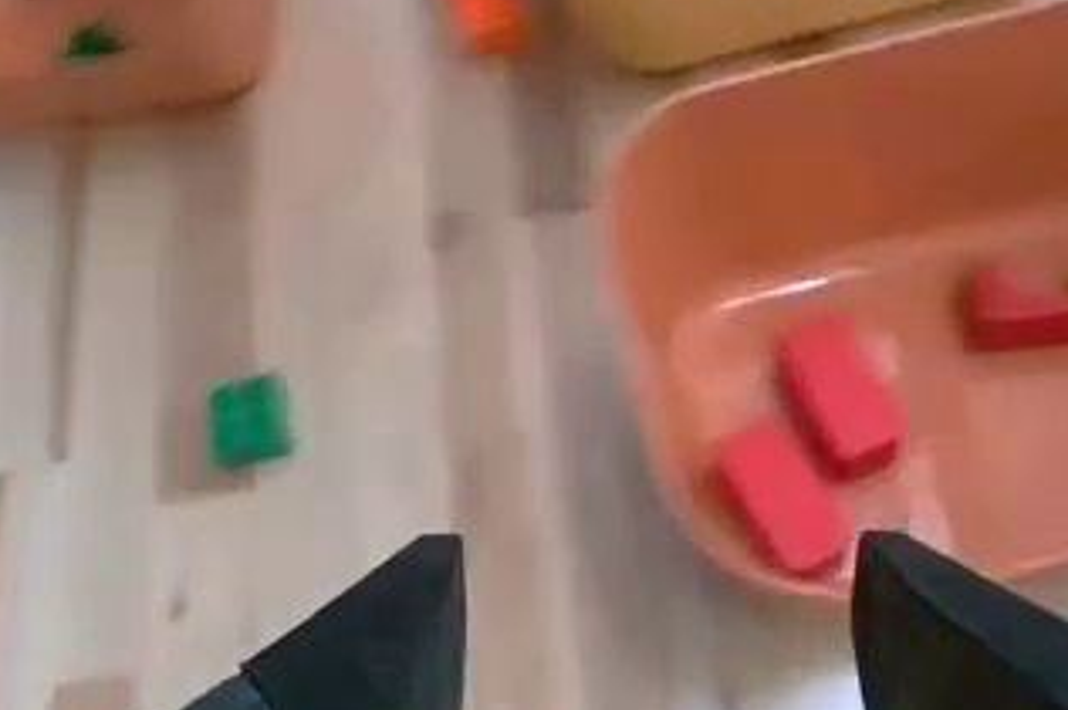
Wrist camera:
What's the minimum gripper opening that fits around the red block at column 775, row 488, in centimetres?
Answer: It measures about 3.4 centimetres.
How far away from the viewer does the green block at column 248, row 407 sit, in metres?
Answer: Estimated at 0.476 metres.
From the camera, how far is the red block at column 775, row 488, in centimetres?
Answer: That's 41.6 centimetres.
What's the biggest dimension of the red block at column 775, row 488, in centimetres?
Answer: Somewhere around 6.0 centimetres.
